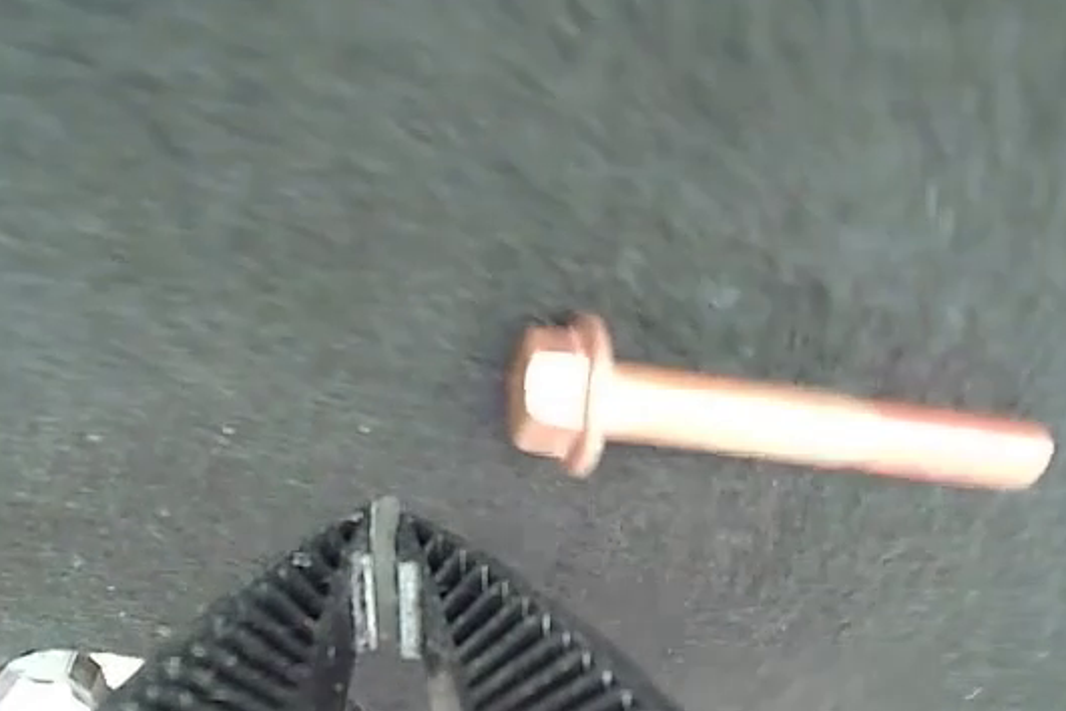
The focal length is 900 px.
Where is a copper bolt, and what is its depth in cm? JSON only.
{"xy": [773, 410], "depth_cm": 13.1}
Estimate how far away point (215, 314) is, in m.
0.135
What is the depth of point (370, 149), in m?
0.119
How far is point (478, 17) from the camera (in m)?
0.109
